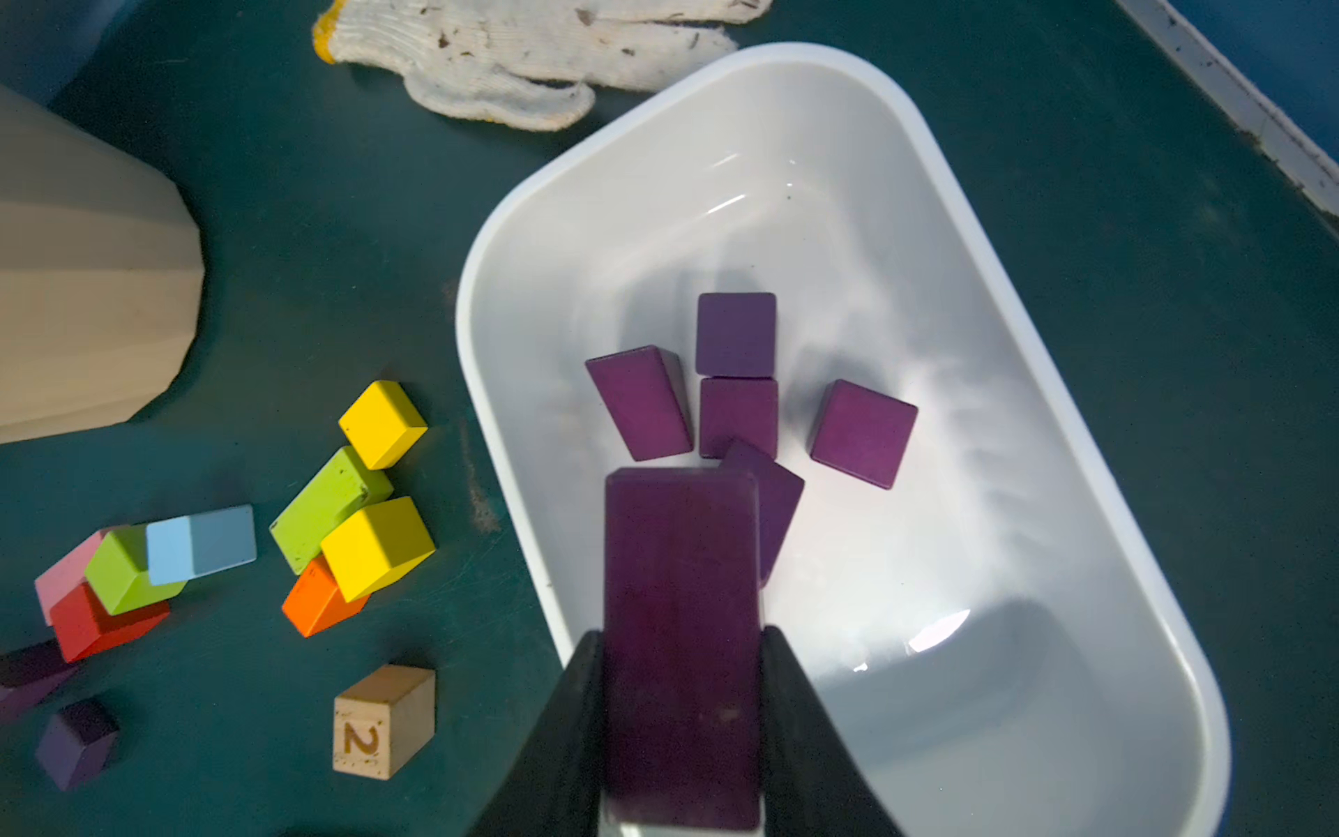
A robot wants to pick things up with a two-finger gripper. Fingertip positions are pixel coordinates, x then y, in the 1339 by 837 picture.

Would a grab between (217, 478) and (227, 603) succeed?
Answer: Yes

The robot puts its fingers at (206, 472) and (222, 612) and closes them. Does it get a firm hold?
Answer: Yes

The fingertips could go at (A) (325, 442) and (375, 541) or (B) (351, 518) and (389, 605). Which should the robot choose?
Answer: B

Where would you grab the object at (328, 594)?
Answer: [[347, 515], [393, 611]]

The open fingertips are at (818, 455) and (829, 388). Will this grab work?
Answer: No

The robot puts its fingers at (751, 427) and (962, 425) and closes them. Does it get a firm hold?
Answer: No

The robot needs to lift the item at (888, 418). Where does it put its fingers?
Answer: [[810, 335], [895, 533]]

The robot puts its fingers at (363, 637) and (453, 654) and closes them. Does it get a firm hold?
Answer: No

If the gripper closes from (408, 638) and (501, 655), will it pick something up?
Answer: No

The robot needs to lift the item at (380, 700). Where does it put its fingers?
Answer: [[367, 779], [441, 643]]

